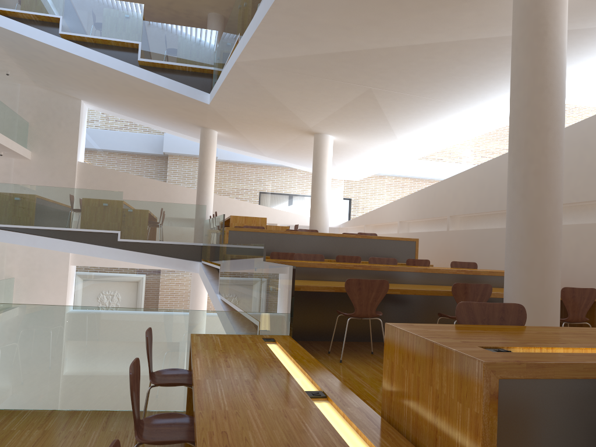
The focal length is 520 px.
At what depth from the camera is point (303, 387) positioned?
2.61 metres

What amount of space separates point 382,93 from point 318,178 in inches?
137

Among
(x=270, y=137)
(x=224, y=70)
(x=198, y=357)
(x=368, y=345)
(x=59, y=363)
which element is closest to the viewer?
(x=198, y=357)

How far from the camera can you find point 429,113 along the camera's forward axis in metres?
8.59

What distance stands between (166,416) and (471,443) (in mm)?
1655

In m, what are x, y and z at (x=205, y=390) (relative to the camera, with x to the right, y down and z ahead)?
(-0.43, 0.77, 2.40)

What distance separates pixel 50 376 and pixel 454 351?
10.7 ft

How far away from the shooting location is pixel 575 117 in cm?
642

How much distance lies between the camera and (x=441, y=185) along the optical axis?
9469 millimetres

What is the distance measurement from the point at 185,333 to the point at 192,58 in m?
7.81

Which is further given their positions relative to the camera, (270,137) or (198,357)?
(270,137)

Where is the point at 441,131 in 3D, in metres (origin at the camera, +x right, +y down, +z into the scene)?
(2.67, -1.71, 9.60)

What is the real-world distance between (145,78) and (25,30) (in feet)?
7.61

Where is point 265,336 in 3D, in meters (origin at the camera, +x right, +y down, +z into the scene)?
(-0.25, 0.86, 3.96)

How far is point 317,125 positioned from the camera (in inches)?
416

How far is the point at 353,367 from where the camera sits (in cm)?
408

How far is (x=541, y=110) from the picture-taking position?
4.15 m

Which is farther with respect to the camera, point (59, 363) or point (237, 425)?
point (59, 363)

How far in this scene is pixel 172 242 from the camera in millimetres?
10188

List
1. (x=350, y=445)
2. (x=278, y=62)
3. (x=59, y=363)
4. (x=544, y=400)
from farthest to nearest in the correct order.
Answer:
(x=278, y=62) > (x=59, y=363) > (x=350, y=445) > (x=544, y=400)

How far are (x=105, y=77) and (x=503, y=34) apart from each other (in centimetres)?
828

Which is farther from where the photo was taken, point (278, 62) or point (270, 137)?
point (270, 137)

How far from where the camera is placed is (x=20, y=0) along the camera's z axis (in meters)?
9.78
